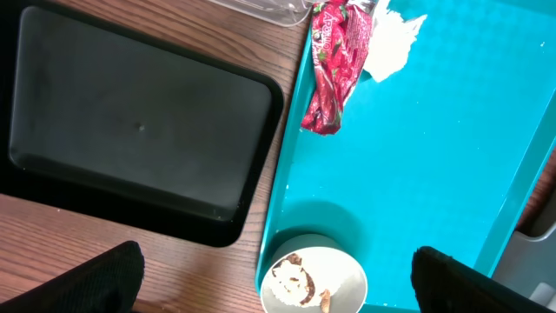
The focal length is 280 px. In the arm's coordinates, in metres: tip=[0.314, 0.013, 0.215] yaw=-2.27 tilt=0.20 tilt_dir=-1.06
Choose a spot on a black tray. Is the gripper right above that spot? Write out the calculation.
Black tray: at (140, 121)
Going straight down, the gripper lands at: (263, 135)
Offset right in the image: about -0.129 m
Offset up in the image: about 0.015 m
Image right, in the arm's axes = (cos(yaw), sin(yaw)) = (cos(-2.27), sin(-2.27)) = (-0.644, -0.765)
Image up, in the arm's axes = (-sin(yaw), cos(yaw)) = (0.765, -0.644)
Move = offset right * image right + offset up * image up = -0.129 * (-0.644, -0.765) + 0.015 * (0.765, -0.644) = (0.095, 0.089) m
Goal = tip + move = (0.314, 0.013) + (0.095, 0.089) = (0.409, 0.102) m
Length of the move = sqrt(0.095^2 + 0.089^2) = 0.130 m
Lined up (within 0.02 m)? 0.130 >= 0.02, so no
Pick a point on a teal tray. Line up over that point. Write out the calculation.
Teal tray: at (418, 179)
Going straight down, the gripper lands at: (263, 135)
Offset right in the image: about 0.183 m
Offset up in the image: about -0.053 m
Image right, in the arm's axes = (cos(yaw), sin(yaw)) = (cos(-2.27), sin(-2.27)) = (-0.644, -0.765)
Image up, in the arm's axes = (-sin(yaw), cos(yaw)) = (0.765, -0.644)
Move = offset right * image right + offset up * image up = 0.183 * (-0.644, -0.765) + (-0.053) * (0.765, -0.644) = (-0.158, -0.106) m
Goal = tip + move = (0.314, 0.013) + (-0.158, -0.106) = (0.156, -0.093) m
Length of the move = sqrt((-0.158)^2 + (-0.106)^2) = 0.190 m
Lined up already (within 0.02 m)? 0.190 >= 0.02, so no
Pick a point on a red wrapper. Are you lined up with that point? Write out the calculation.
Red wrapper: at (342, 22)
Going straight down, the gripper lands at: (263, 135)
Offset right in the image: about 0.071 m
Offset up in the image: about 0.110 m
Image right, in the arm's axes = (cos(yaw), sin(yaw)) = (cos(-2.27), sin(-2.27)) = (-0.644, -0.765)
Image up, in the arm's axes = (-sin(yaw), cos(yaw)) = (0.765, -0.644)
Move = offset right * image right + offset up * image up = 0.071 * (-0.644, -0.765) + 0.110 * (0.765, -0.644) = (0.038, -0.125) m
Goal = tip + move = (0.314, 0.013) + (0.038, -0.125) = (0.352, -0.112) m
Length of the move = sqrt(0.038^2 + (-0.125)^2) = 0.131 m
Lined up (within 0.02 m)? 0.131 >= 0.02, so no
